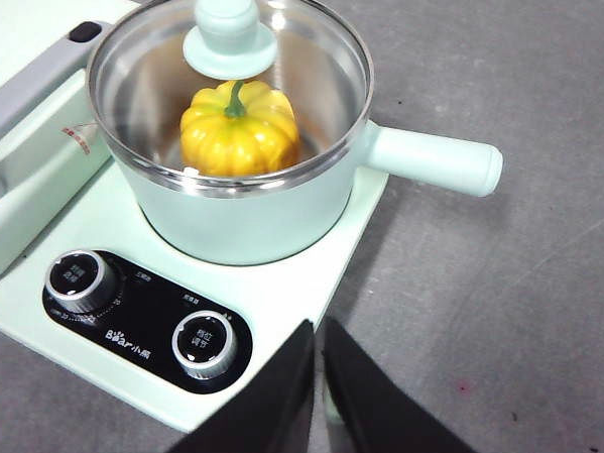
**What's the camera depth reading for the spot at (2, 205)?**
27.5 cm

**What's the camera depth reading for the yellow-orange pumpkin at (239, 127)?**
28.8 cm

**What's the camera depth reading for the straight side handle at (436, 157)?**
26.7 cm

